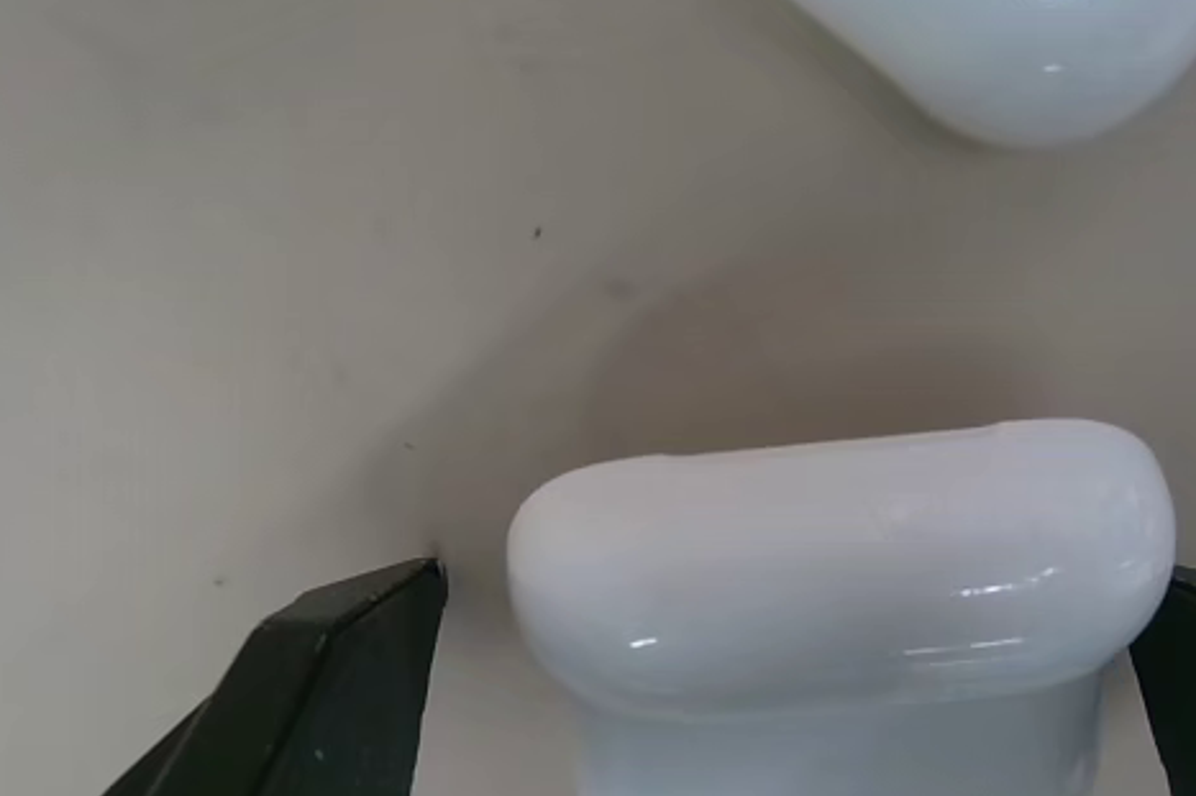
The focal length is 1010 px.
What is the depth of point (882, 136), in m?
0.079
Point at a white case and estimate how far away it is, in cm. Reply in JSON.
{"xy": [841, 643], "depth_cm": 7.4}
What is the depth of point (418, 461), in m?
0.092
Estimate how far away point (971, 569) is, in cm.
7.2
